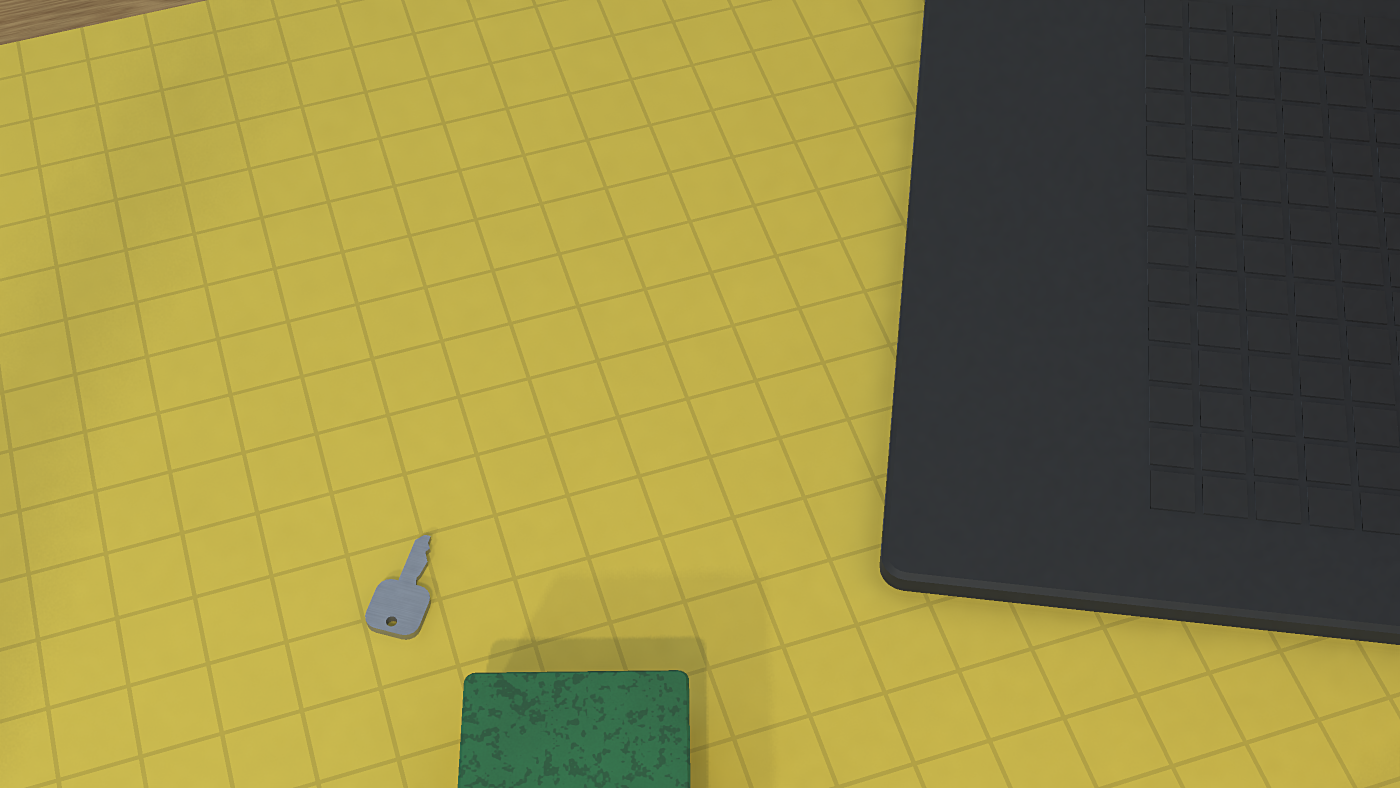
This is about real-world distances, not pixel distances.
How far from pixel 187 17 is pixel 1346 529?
0.534m

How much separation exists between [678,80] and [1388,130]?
29.9 cm

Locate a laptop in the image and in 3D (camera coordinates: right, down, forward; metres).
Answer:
[1154,313], at (0.177, -0.031, 0.747)

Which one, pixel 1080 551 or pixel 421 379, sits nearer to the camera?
pixel 1080 551

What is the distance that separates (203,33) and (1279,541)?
0.502m

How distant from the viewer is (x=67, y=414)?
0.734m

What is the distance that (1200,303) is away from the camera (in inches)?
29.50

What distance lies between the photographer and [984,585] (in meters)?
0.681

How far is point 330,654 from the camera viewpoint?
2.221 ft

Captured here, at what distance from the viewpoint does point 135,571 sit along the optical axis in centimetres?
69.5

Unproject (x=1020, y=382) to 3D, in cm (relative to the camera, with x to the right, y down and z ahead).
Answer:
(12.2, -0.4, 72.9)

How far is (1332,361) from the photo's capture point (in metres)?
0.735

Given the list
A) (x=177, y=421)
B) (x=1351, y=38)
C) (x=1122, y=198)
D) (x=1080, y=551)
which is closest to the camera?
(x=1080, y=551)

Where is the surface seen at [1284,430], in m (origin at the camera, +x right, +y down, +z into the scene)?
(0.218, 0.014, 0.716)

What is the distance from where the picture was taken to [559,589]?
69.2 cm

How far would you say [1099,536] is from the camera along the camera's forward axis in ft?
2.268

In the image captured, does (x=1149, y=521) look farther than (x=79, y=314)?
No

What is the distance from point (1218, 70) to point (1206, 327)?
0.138 m
